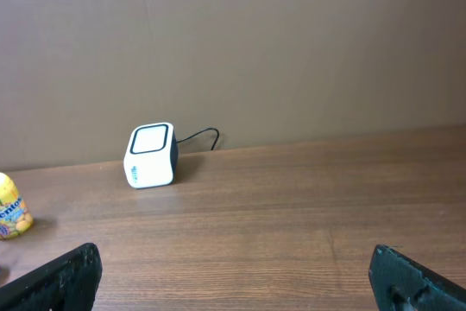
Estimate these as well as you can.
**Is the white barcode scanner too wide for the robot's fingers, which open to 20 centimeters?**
no

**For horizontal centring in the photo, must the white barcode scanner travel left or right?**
right

